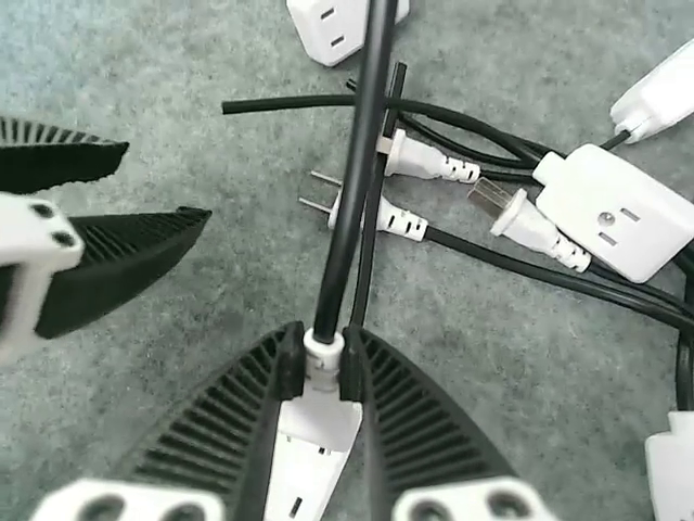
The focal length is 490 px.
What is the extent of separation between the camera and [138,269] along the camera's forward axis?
145 mm

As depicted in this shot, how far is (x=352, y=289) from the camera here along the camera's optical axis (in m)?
0.192

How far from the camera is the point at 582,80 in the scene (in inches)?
8.12

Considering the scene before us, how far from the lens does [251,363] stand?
4.40 inches

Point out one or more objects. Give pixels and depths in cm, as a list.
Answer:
- white socket (300, 473): 16.6 cm

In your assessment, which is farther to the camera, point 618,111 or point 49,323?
point 618,111

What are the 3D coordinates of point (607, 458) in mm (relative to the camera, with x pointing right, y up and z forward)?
(95, -72, 176)

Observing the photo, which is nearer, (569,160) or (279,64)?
(569,160)

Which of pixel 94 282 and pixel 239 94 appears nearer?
pixel 94 282

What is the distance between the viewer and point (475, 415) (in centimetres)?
18.1

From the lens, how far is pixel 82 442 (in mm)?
183

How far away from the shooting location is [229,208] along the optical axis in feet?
0.665

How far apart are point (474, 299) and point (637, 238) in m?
0.058

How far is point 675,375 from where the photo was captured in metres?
0.179

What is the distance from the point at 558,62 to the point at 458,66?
0.042 metres

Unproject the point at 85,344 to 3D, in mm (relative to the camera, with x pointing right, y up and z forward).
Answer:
(-99, -34, 191)

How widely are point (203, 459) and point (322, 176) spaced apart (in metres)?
0.136

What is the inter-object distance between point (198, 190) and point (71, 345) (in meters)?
0.078
